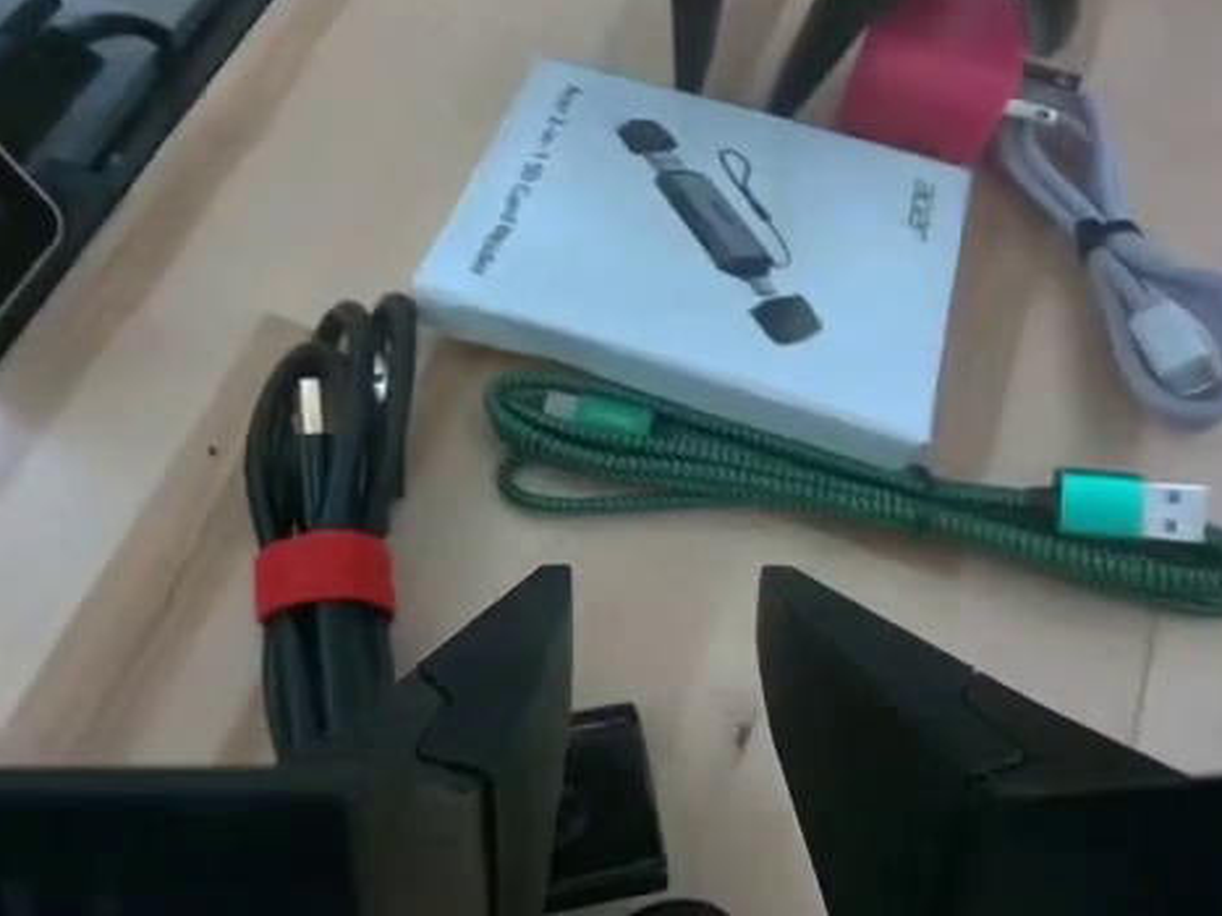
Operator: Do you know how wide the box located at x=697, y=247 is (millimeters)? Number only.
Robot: 116
